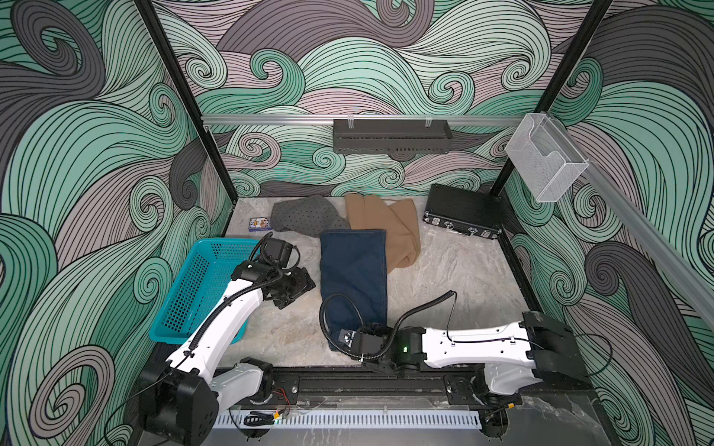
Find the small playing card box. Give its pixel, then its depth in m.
(255, 224), 1.115 m
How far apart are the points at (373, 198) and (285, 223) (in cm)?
40.8
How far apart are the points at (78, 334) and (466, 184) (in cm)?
135.4
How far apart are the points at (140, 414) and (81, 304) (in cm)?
32.6
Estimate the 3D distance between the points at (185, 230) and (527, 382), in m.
1.03
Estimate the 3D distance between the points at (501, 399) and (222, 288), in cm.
88.4
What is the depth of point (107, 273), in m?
0.63
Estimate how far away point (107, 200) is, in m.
0.63
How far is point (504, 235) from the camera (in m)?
1.17
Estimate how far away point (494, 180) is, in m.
1.20
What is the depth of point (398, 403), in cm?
73.0
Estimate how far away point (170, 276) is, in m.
0.85
